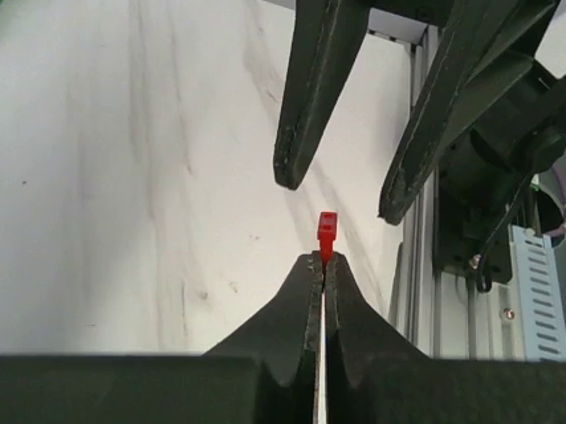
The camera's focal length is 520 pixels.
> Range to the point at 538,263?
The depth is 17.6 inches.
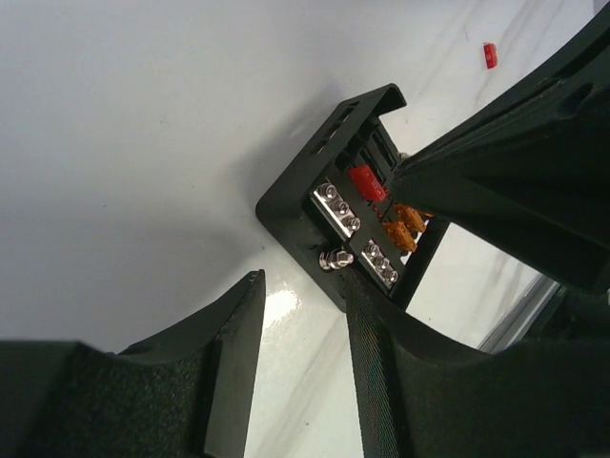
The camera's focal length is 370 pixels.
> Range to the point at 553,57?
The depth is 4.4 inches.
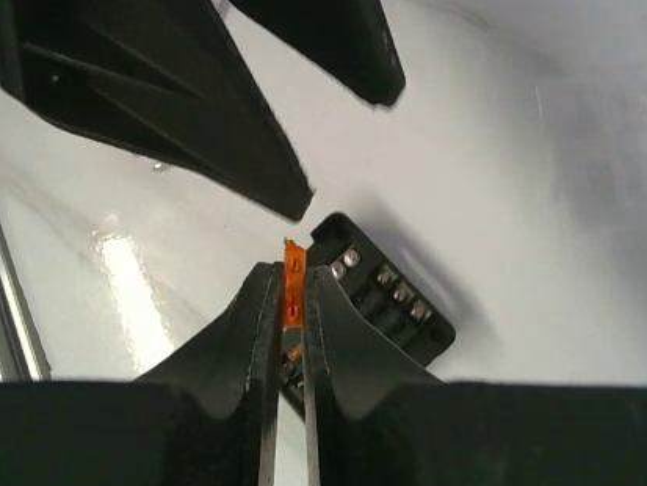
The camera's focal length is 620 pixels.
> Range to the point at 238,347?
The depth is 3.6 inches.
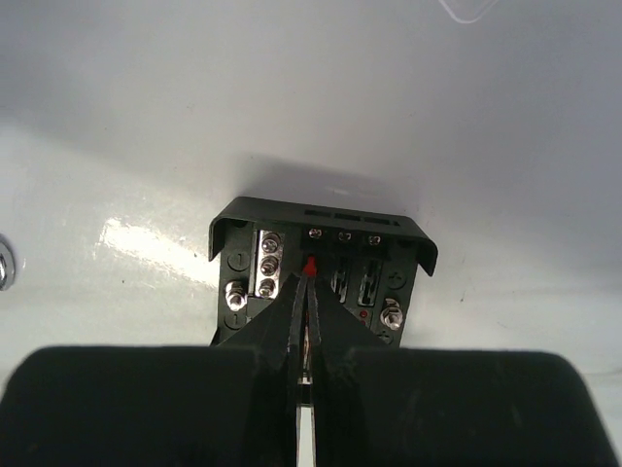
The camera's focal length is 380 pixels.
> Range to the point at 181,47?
The depth is 5.9 inches.
